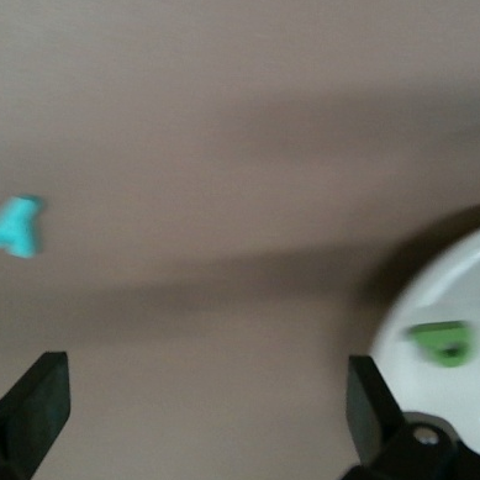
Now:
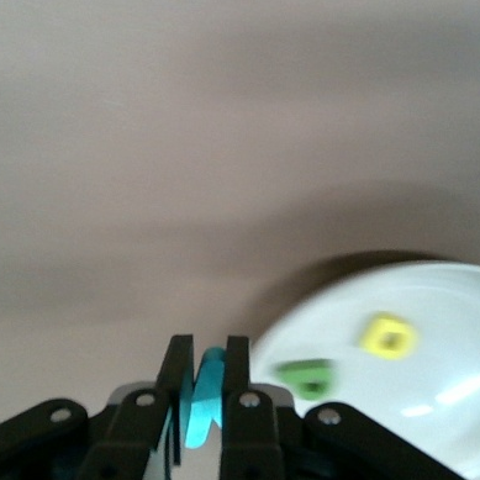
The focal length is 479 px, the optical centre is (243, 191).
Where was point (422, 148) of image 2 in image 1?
out of view
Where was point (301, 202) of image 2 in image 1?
[443, 143]
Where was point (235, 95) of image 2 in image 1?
[380, 28]
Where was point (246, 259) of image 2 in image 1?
[382, 206]
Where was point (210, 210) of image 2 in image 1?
[348, 151]
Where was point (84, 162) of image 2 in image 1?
[224, 99]
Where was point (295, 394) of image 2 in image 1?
[429, 361]
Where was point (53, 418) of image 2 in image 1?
on the gripper
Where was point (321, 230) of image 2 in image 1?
[463, 174]
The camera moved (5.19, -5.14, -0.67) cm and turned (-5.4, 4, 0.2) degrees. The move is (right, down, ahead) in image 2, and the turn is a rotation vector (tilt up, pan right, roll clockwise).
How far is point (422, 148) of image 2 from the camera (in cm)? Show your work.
In image 1: out of view, so can't triangulate
Depth by eye ~ 23.5 cm
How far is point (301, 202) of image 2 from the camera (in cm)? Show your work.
In image 1: (443, 143)
Lens distortion: small
Corrected for the turn = (443, 143) rotated by (5.4, -4, -0.2) degrees = (407, 98)
Parallax in x = 407 - 301 = 106 px
Pixels from centre = 407 - 243 = 164 px
Depth = (focal length * move right - pixels from centre * move ahead) / parallax = (479 * 5.19 - 164 * (-0.67)) / 106 = (2486.01 - (-109.88)) / 106 = 2595.89 / 106 = 24.5 cm
